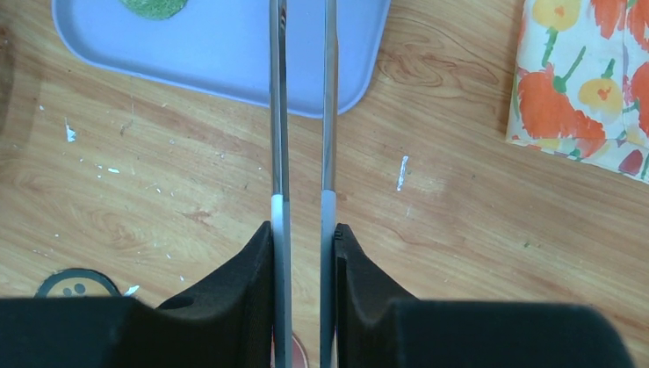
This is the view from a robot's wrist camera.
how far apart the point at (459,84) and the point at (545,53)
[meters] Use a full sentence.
The actual distance between the point at (459,84) and the point at (545,53) is close to 0.053 m.

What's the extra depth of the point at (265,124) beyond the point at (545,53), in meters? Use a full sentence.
The extra depth of the point at (265,124) over the point at (545,53) is 0.053 m.

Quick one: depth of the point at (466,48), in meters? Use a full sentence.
The point at (466,48) has a depth from the camera of 0.251 m.

